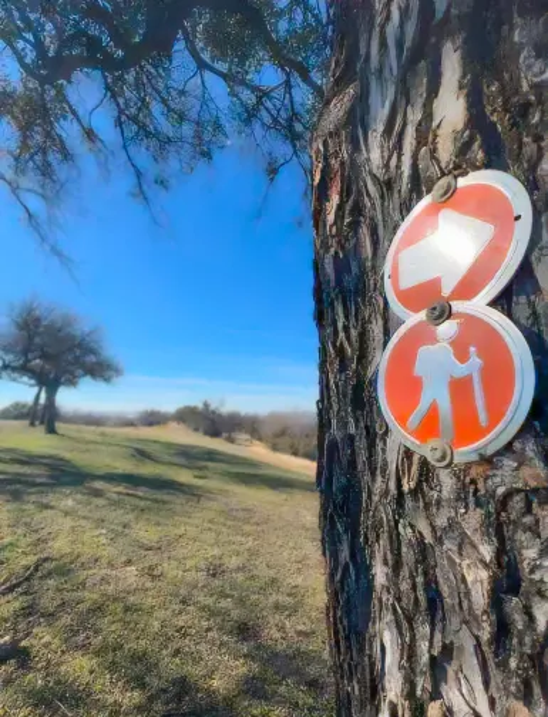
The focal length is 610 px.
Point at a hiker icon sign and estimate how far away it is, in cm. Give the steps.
Position in the image: (457, 381)
Endpoints: (380, 401), (531, 362)
Apparent size = sqrt((531 - 380)^2 + (401 - 362)^2) = 156 px
Actual size ≈ 9.2 cm
Depth = focal length * actual size / apparent size = 610 * 9.2 / 156 = 36.0 cm
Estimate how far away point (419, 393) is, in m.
0.386
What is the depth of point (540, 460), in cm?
33.7
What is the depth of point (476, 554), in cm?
35.5
